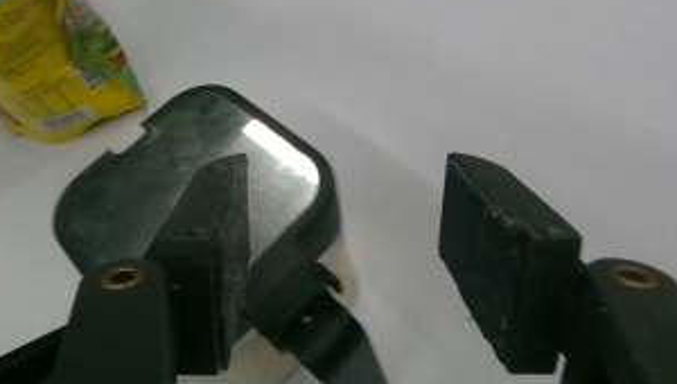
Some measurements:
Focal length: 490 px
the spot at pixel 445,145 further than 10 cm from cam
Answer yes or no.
Yes
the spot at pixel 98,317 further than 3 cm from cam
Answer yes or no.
Yes
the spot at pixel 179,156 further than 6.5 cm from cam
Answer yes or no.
Yes
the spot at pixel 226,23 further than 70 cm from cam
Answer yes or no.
No
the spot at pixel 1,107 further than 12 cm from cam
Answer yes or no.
Yes
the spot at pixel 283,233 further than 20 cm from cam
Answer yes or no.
No
